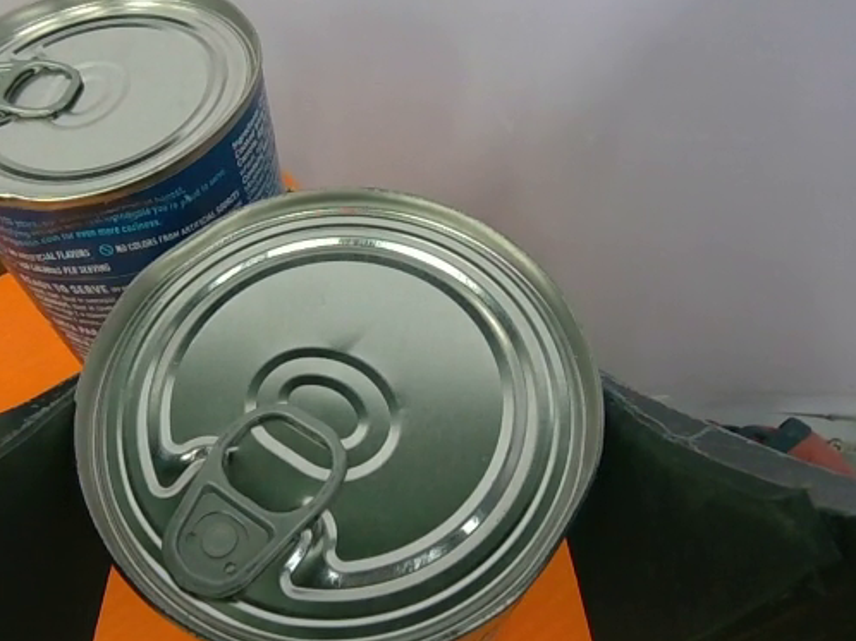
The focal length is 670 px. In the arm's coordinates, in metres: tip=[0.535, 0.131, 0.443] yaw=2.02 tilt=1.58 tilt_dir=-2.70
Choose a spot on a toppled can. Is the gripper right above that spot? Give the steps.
Toppled can: pixel (341, 408)
Spot straight below the gripper: (338, 366)
Error right in the image ≈ 0.003 m
Error up in the image ≈ -0.029 m
Image right, in the arm's axes = (cos(yaw), sin(yaw)) = (cos(2.02), sin(2.02)) = (-0.434, 0.901)
Image up, in the arm's axes = (-sin(yaw), cos(yaw)) = (-0.901, -0.434)
Move = error right × image right + error up × image up = 0.003 × (-0.434, 0.901) + (-0.029) × (-0.901, -0.434) = (0.025, 0.015) m
Target = tip + move = (0.535, 0.131) + (0.025, 0.015) = (0.560, 0.146) m
Distance to move = √(0.025² + 0.015²) = 0.029 m
Lined up (within 0.02 m)? 0.029 ≥ 0.02, so no
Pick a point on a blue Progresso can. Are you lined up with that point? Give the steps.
Blue Progresso can: pixel (97, 124)
Spot straight below the gripper: (338, 366)
Error right in the image ≈ -0.058 m
Error up in the image ≈ 0.053 m
Image right, in the arm's axes = (cos(yaw), sin(yaw)) = (cos(2.02), sin(2.02)) = (-0.434, 0.901)
Image up, in the arm's axes = (-sin(yaw), cos(yaw)) = (-0.901, -0.434)
Move = error right × image right + error up × image up = -0.058 × (-0.434, 0.901) + 0.053 × (-0.901, -0.434) = (-0.023, -0.075) m
Target = tip + move = (0.535, 0.131) + (-0.023, -0.075) = (0.512, 0.056) m
Distance to move = √((-0.023)² + (-0.075)²) = 0.078 m
Lined up (within 0.02 m)? 0.078 ≥ 0.02, so no
